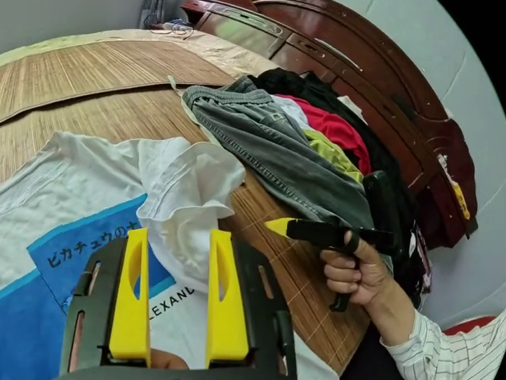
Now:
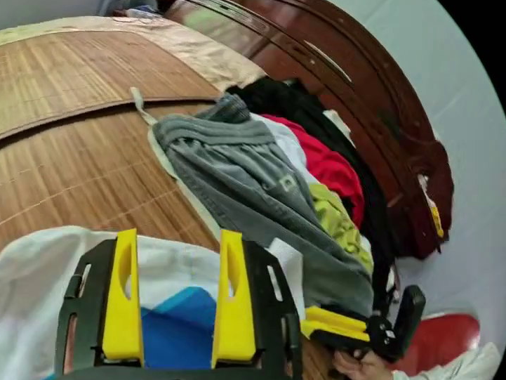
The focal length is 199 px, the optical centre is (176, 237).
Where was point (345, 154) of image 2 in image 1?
[348, 120]
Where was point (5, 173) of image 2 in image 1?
[80, 114]
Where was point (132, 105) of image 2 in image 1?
[169, 85]
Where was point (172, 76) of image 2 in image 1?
[200, 72]
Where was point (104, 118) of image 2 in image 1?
[149, 92]
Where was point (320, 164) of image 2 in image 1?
[322, 124]
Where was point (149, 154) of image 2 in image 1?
[180, 112]
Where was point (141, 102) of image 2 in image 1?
[175, 84]
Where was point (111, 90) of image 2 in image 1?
[153, 77]
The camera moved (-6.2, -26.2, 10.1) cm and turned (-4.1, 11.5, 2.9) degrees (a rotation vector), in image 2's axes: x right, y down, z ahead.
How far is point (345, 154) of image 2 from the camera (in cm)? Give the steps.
Match in image 1: (348, 120)
Lens distortion: too large to triangulate
Depth by eye ≈ 55.5 cm
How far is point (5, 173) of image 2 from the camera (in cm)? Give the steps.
Match in image 1: (80, 114)
Lens distortion: too large to triangulate
Depth by eye ≈ 29.6 cm
